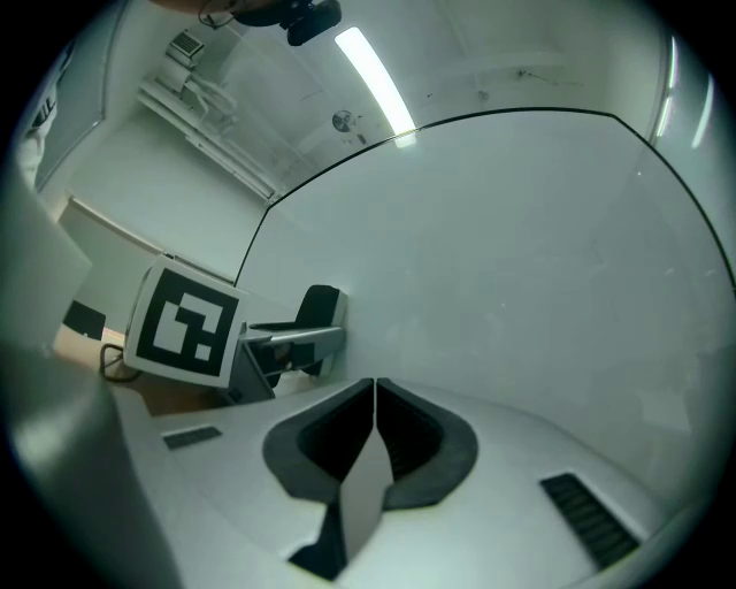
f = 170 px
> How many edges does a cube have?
Twelve edges
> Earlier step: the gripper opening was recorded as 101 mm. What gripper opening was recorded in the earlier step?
101 mm
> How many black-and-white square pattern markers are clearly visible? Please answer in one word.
One
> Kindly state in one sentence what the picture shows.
The picture shows a wide-angle indoor view from a gripper, with a large pale panel ahead and a black-and-white square marker to the left.
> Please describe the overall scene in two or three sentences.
A fisheye view looks past a pale gripper with dark fingers toward a large, glossy whitish panel with a thin dark edge. To the left is a black-and-white square marker on a light-coloured block, with grey and black mechanical-looking parts beside it. A bright elongated light is visible on the ceiling above.
> What's the distance from my viewpoint to the point at x=523, y=215?
The depth of the point at x=523, y=215 is 151 millimeters.
